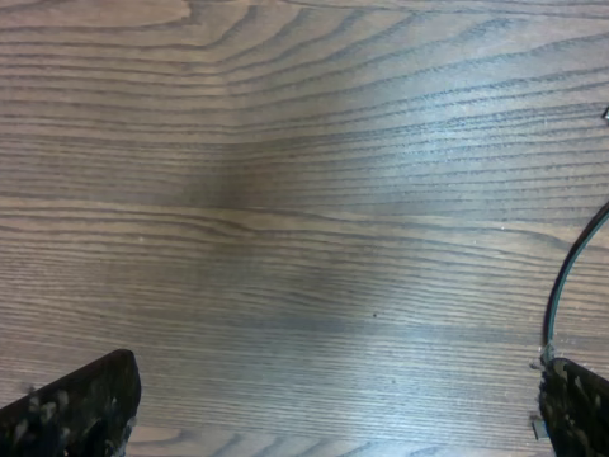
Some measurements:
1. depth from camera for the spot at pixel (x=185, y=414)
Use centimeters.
30.3 cm
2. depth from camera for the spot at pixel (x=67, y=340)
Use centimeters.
30.4 cm
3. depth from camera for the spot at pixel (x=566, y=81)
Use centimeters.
22.9 cm
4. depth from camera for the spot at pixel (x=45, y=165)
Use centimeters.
28.1 cm
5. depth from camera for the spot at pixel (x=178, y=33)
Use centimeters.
25.4 cm
